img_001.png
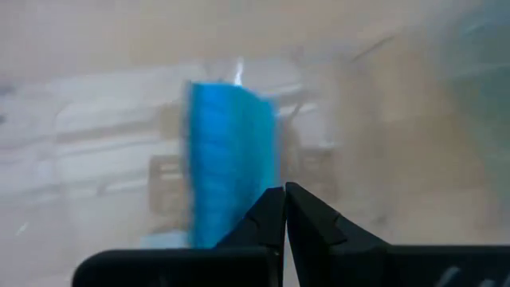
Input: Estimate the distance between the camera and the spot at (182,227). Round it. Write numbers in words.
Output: Fourteen centimetres.
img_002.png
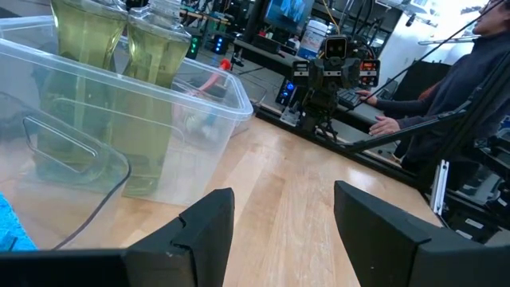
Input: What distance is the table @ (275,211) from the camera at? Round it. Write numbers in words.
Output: Thirty-nine centimetres.
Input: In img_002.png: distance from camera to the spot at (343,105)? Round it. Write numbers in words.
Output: One hundred twelve centimetres.
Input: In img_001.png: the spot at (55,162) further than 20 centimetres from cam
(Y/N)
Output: N.
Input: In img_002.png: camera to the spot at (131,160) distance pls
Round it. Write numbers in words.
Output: Twenty-eight centimetres.
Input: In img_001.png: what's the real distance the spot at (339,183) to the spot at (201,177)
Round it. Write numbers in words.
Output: Eight centimetres.
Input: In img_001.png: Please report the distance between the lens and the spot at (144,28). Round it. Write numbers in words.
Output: Thirteen centimetres.
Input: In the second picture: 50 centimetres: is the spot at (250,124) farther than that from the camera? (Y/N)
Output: Y.
